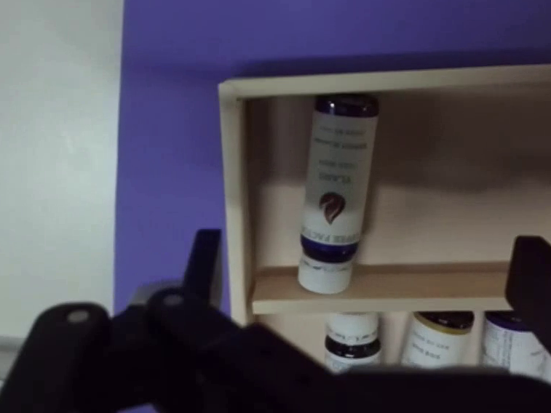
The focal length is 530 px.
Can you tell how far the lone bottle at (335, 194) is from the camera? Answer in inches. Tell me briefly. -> The depth of the lone bottle at (335, 194) is 7.8 in.
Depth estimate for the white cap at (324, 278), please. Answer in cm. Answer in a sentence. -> The camera sees the white cap at (324, 278) at a depth of 21.3 cm.
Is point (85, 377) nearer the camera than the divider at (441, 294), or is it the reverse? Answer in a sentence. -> Comparing how far point (85, 377) and the divider at (441, 294) are from the camera, the nearer is point (85, 377).
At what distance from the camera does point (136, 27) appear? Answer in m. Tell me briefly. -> The z-distance from the camera to point (136, 27) is 0.211 m.
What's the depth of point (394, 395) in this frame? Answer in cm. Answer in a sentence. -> From the viewpoint of this photo, point (394, 395) is 8.9 cm away.
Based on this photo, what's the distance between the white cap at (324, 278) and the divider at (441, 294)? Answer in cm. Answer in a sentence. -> In the real scene, the white cap at (324, 278) and the divider at (441, 294) are separated by 4.6 cm, point to point.
